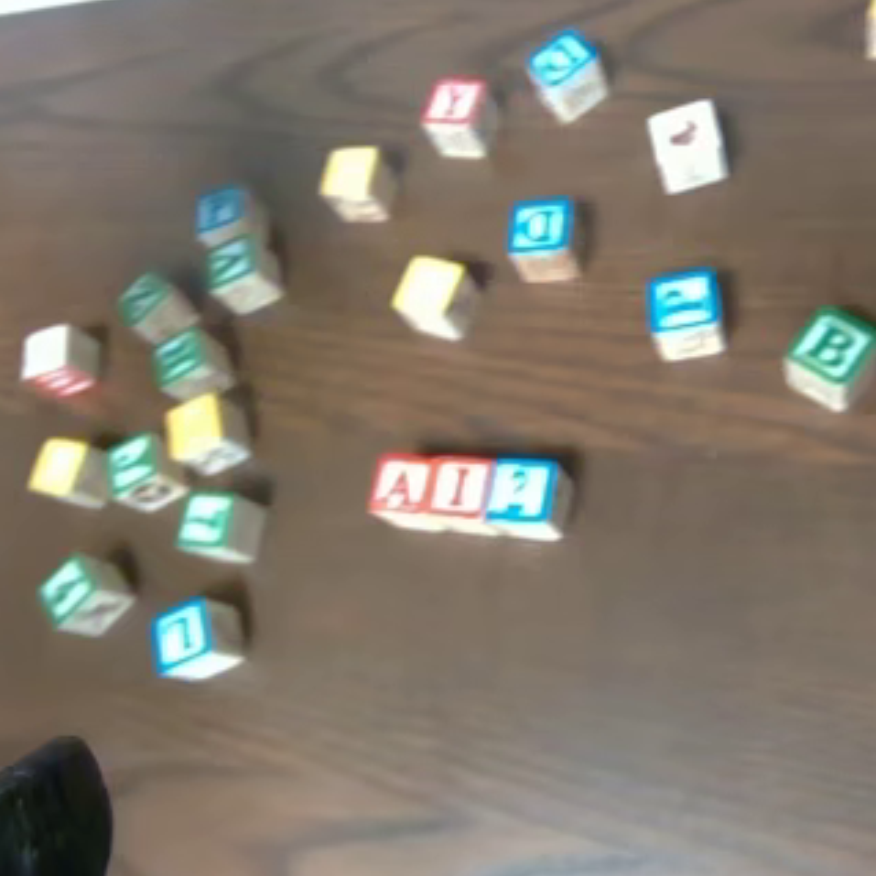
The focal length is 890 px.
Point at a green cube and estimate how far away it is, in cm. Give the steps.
Location: (836, 350)
Edge pixels: (811, 396), (856, 317)
Span in the image = √((856 - 811)² + (396 - 317)²) = 91 px
Real span ≈ 3.8 cm
Depth = focal length · real span / span in the image = 890 · 3.8 / 91 = 37.2 cm
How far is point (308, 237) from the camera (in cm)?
54.2
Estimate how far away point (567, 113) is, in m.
0.50
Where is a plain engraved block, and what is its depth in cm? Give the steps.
Location: (86, 591)
Edge pixels: (60, 570), (110, 625)
Span in the image = √((110 - 60)² + (625 - 570)²) = 74 px
Real span ≈ 3.9 cm
Depth = focal length · real span / span in the image = 890 · 3.9 / 74 = 46.9 cm
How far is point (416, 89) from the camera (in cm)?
55.4
